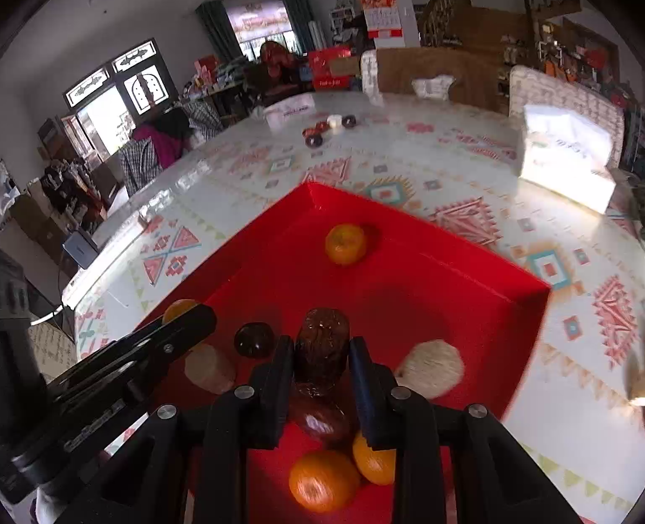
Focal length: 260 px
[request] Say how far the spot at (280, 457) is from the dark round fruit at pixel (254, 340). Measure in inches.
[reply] 3.0
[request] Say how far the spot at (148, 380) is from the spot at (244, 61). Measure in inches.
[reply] 160.1
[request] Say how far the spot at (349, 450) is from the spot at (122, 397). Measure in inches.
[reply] 4.2
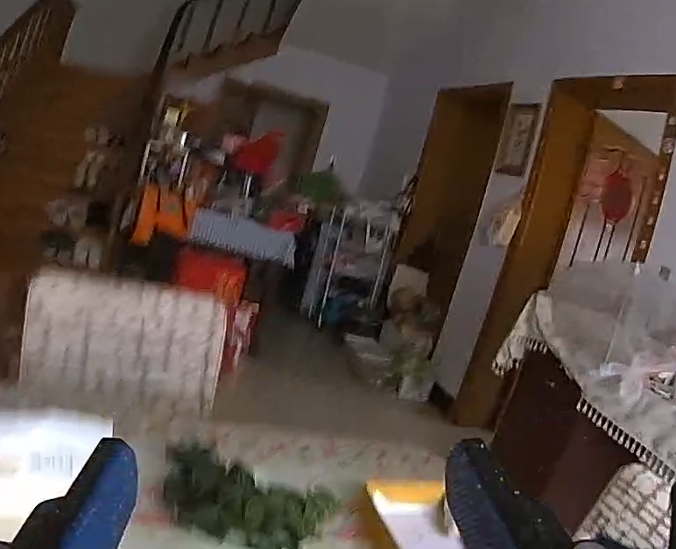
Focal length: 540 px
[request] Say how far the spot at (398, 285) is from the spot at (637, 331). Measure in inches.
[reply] 97.3
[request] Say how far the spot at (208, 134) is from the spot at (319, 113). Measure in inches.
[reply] 69.2
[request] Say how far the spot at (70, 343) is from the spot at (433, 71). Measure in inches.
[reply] 157.8
